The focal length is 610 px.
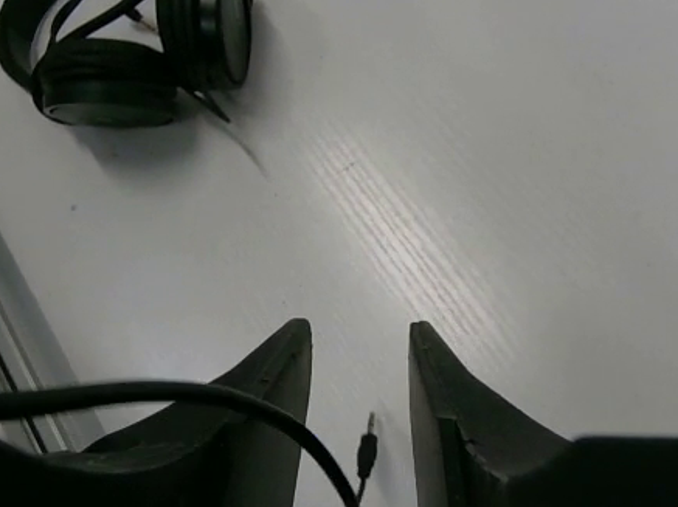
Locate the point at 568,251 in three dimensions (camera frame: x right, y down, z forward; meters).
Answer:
(0.110, -0.001, 0.284)

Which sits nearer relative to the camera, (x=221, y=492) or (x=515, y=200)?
(x=221, y=492)

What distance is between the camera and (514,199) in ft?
0.973

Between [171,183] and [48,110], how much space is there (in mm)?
70

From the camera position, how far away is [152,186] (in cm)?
35.1

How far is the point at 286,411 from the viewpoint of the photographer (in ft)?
0.348

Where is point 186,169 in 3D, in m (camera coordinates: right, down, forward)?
(-0.085, -0.047, 0.348)

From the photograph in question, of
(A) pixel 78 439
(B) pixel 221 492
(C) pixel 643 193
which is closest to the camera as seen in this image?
(B) pixel 221 492

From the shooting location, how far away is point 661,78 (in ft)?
0.964

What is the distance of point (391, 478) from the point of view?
0.277 metres

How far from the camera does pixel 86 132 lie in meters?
0.372

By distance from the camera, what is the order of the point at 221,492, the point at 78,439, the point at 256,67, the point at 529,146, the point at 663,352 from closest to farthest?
the point at 221,492 → the point at 663,352 → the point at 529,146 → the point at 78,439 → the point at 256,67

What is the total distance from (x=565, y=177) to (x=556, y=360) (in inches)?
3.54

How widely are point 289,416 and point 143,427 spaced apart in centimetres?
3.1

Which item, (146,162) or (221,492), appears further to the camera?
(146,162)

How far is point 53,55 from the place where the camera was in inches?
12.03

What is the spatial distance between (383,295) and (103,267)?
0.522 ft

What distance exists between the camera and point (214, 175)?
343 mm

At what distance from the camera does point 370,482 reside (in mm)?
279

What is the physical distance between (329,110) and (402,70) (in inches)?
1.79

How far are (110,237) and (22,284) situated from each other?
59mm

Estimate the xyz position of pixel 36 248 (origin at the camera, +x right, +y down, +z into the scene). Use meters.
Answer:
(-0.173, -0.003, 0.360)
